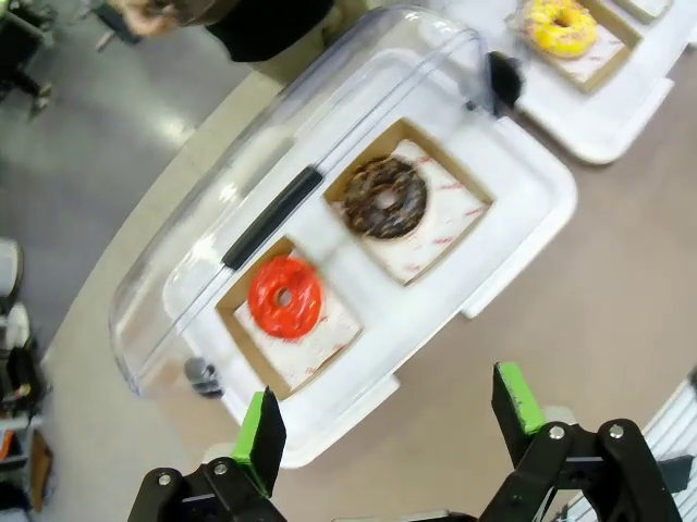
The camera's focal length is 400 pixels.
Q: Can you tell whether the dark donut at (393, 174) is broader than 19 cm?
A: nope
Q: For this image, determine the depth of the red donut at (284, 298).
A: 43.5 cm
